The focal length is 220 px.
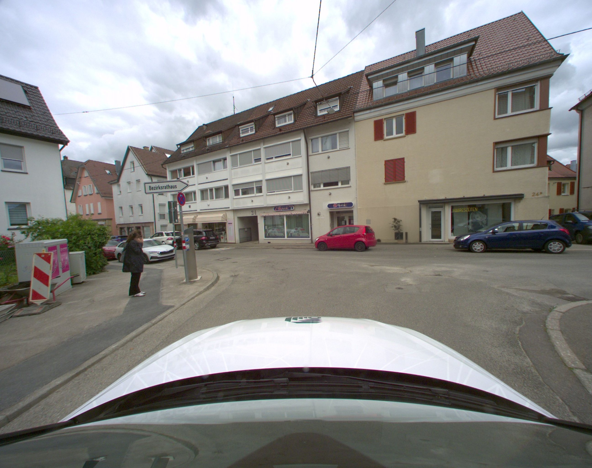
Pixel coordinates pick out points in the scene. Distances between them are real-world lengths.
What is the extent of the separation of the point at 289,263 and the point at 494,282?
7.14 m

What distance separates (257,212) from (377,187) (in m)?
10.8

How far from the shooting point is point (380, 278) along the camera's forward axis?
6.77 m

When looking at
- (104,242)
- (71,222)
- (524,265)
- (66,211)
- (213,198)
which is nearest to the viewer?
(524,265)

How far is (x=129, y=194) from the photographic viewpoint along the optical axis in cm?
3056

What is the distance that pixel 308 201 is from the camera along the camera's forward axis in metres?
18.1

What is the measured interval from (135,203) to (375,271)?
33774 millimetres

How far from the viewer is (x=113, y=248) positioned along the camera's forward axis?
52.6 ft

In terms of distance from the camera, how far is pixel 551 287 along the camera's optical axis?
5.49m

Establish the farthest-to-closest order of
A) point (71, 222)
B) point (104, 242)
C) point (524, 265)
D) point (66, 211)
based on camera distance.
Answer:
point (66, 211) → point (71, 222) → point (104, 242) → point (524, 265)

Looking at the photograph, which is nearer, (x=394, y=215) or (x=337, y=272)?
(x=337, y=272)

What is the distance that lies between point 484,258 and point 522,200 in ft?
21.6

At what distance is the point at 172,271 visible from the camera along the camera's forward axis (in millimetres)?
10134

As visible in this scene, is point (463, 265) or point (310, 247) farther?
point (310, 247)

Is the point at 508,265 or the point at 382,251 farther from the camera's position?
the point at 382,251

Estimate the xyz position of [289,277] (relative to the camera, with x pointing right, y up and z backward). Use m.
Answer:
(-0.36, -1.50, -7.48)

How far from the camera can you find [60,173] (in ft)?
43.6

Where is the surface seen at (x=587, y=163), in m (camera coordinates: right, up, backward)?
(21.48, 5.10, -16.57)

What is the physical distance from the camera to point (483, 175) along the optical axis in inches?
509

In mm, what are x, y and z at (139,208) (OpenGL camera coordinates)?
(-21837, 3242, -30112)

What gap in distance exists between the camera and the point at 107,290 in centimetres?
668

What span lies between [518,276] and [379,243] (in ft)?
29.6

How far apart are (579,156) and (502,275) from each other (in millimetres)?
20475
